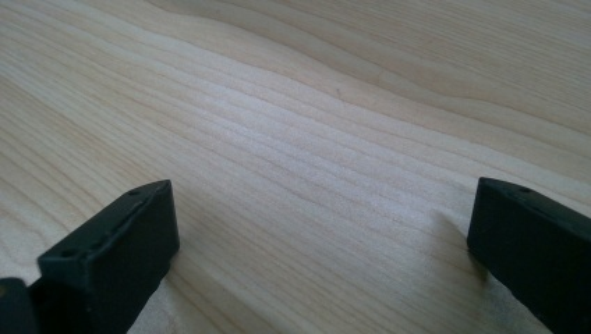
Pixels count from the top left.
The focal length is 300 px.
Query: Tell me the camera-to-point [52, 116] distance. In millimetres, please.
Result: Around 119 mm
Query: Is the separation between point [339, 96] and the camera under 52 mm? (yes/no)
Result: No
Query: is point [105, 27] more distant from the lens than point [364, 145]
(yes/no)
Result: Yes
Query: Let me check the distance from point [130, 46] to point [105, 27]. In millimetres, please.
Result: Around 20 mm
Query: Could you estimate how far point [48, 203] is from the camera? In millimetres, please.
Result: Around 102 mm
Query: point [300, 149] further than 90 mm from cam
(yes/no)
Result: Yes
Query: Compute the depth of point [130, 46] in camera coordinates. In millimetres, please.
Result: Around 136 mm
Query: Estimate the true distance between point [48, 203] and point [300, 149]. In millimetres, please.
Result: Around 88 mm
